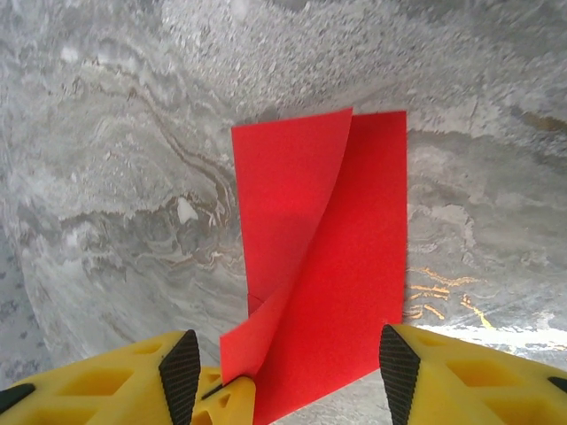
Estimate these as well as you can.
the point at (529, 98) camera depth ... 10.5 centimeters
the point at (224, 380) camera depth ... 16.9 centimeters
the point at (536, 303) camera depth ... 11.6 centimeters
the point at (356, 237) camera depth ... 15.0 centimeters
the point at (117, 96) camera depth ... 25.3 centimeters
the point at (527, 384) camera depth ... 6.1 centimeters
